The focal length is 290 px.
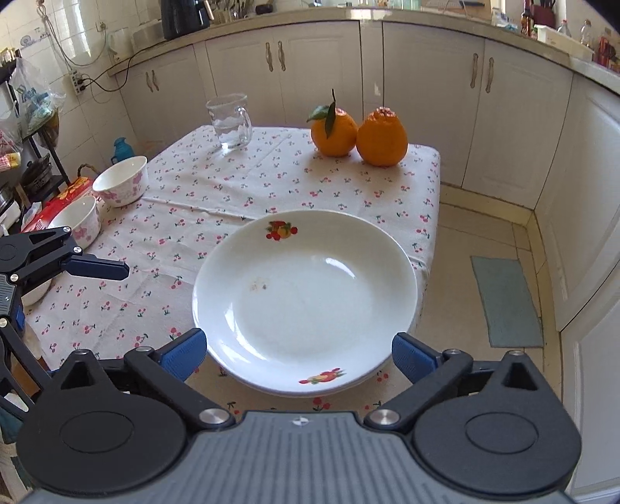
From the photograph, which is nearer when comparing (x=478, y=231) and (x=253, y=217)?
(x=253, y=217)

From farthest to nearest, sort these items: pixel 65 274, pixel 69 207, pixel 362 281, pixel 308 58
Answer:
pixel 308 58 > pixel 69 207 > pixel 65 274 > pixel 362 281

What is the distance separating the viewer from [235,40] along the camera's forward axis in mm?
982

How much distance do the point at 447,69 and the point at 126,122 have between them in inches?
76.74

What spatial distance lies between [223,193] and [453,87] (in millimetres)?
968

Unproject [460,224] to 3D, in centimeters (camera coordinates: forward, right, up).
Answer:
(109.2, 68.5, 18.0)

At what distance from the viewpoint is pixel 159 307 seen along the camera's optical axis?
28.0cm

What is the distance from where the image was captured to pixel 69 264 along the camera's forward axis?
171 mm

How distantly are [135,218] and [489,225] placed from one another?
129.2 cm

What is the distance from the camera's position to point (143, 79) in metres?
1.294

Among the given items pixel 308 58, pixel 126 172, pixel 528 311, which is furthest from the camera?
pixel 308 58

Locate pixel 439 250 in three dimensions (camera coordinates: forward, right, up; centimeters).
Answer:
(101.5, 53.3, 6.1)

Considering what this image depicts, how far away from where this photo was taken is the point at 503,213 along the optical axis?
106.8 centimetres

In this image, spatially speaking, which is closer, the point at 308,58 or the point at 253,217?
the point at 253,217

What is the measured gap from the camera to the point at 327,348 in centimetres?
22.6

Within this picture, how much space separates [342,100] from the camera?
1057mm

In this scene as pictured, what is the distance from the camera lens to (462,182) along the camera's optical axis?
108.1cm

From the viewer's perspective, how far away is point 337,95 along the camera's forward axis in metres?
1.044

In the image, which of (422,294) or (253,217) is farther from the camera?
(253,217)

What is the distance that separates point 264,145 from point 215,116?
110 millimetres

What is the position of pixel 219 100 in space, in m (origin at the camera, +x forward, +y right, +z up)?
(0.483, -0.157, 0.325)

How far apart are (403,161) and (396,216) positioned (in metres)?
0.151

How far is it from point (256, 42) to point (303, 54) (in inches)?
9.06
